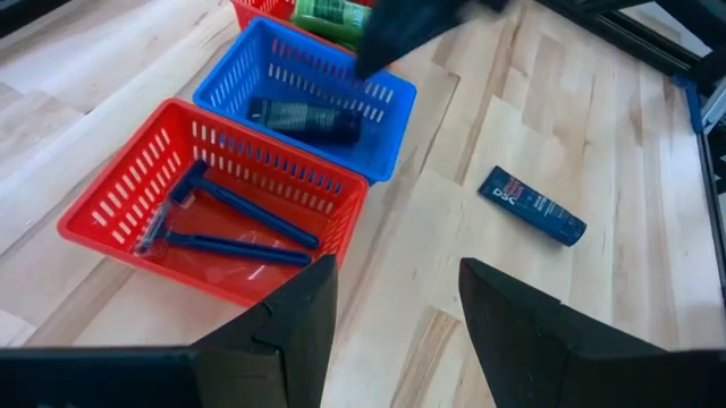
**Tell me how far the end effector's fingertips are from the red basket located at (x=296, y=185).**
8.1 inches

**Distance and direction, both horizontal and vertical, from the gripper's aim to the green bottle located at (x=334, y=18)?**
Left 1.7 inches, then up 4.3 inches

**How much approach distance remains between the fingertips and the green bottle located at (x=334, y=18)?**
12.8 inches

